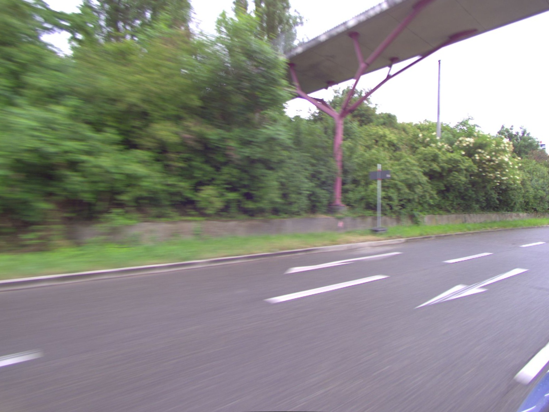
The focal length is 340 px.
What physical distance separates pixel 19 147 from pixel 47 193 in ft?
5.24

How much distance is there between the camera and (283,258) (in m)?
9.39

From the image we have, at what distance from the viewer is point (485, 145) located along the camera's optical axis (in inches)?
823

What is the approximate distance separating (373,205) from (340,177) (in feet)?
9.39

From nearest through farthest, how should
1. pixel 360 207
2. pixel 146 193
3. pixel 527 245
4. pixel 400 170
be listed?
pixel 146 193 → pixel 527 245 → pixel 360 207 → pixel 400 170

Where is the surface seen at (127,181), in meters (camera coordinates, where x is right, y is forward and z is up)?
(-3.94, 9.30, 0.65)

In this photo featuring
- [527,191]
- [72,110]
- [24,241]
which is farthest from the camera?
[527,191]

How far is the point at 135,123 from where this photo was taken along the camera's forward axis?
10.1m

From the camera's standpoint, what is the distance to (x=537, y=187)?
28459 mm

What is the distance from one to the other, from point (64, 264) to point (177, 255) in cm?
227

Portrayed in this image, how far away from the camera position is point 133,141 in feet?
35.6

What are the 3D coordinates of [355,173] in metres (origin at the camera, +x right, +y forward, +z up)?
(3.99, 16.58, 1.52)

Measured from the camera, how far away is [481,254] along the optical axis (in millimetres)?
10157

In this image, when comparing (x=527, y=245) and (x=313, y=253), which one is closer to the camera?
(x=313, y=253)

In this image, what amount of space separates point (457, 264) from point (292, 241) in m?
4.68

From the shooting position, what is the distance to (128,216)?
9563 mm

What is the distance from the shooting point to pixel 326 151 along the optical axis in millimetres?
17450

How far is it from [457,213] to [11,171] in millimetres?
21970

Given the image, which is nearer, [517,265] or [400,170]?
[517,265]

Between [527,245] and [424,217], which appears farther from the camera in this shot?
[424,217]

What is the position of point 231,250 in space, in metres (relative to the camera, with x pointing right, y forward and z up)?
(-1.14, 9.09, -1.13)

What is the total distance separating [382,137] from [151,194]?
48.3 feet

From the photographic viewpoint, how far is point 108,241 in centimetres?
919
